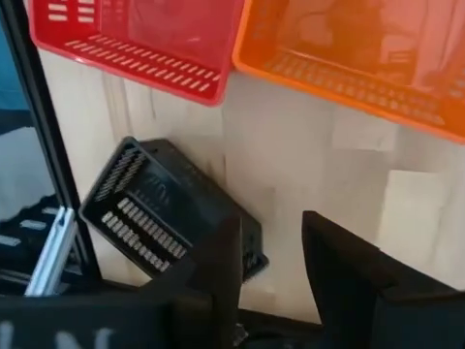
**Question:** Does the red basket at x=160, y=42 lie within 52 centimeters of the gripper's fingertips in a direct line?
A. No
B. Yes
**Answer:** B. Yes

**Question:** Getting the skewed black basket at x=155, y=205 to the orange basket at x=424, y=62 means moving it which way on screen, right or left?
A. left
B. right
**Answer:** B. right

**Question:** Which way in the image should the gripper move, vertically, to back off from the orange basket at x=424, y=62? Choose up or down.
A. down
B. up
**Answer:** A. down

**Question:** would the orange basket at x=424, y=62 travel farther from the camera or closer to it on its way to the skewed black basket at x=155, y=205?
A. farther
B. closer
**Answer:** A. farther

